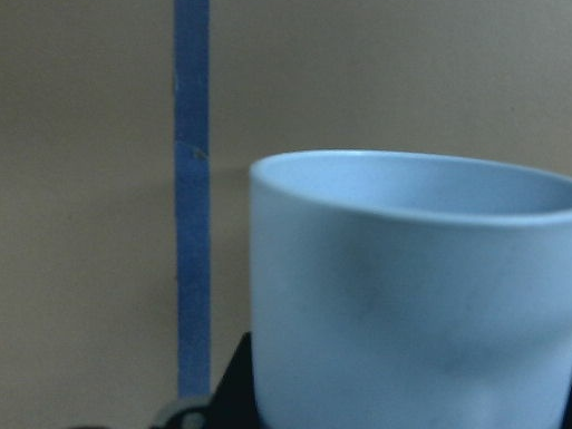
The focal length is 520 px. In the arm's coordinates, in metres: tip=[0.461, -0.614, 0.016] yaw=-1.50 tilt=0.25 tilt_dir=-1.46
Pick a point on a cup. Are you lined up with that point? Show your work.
Cup: pixel (420, 281)
Where the gripper would land: (377, 323)
Gap right in the image ≈ -0.011 m, after correcting for the viewing angle (in raw pixels, the point is right of the landing spot)
Gap up in the image ≈ 0.040 m
Image right, in the arm's axes = (cos(yaw), sin(yaw)) = (cos(-1.50), sin(-1.50)) = (0.071, -0.997)
Image up, in the arm's axes = (-sin(yaw), cos(yaw)) = (0.997, 0.071)
Move = gap right × image right + gap up × image up = -0.011 × (0.071, -0.997) + 0.040 × (0.997, 0.071) = (0.039, 0.014) m
New position = tip + move = (0.461, -0.614) + (0.039, 0.014) = (0.500, -0.600) m
Length of the move = √(0.039² + 0.014²) = 0.041 m
Lined up (within 0.02 m)? 0.041 ≥ 0.02, so no
